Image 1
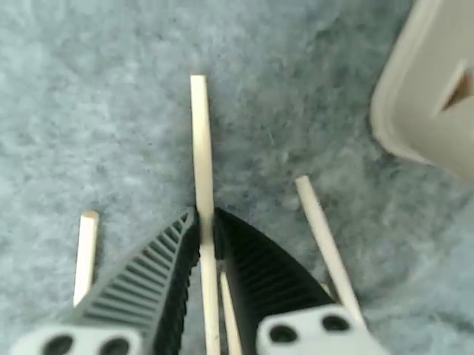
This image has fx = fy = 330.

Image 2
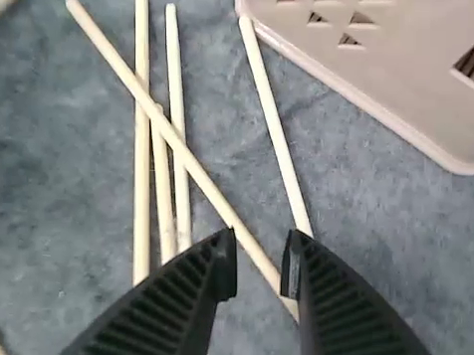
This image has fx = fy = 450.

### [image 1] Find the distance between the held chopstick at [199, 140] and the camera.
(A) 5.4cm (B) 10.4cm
(B) 10.4cm

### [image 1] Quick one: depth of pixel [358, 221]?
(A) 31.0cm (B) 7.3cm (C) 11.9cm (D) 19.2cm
(C) 11.9cm

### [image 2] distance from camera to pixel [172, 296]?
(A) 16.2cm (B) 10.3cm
(B) 10.3cm

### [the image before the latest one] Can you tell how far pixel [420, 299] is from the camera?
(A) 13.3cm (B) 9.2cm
(A) 13.3cm

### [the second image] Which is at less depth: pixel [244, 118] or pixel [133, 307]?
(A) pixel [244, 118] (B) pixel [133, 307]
(B) pixel [133, 307]

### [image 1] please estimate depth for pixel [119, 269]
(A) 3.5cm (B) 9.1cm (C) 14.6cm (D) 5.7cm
(B) 9.1cm

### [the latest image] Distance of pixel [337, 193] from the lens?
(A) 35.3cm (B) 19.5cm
(B) 19.5cm

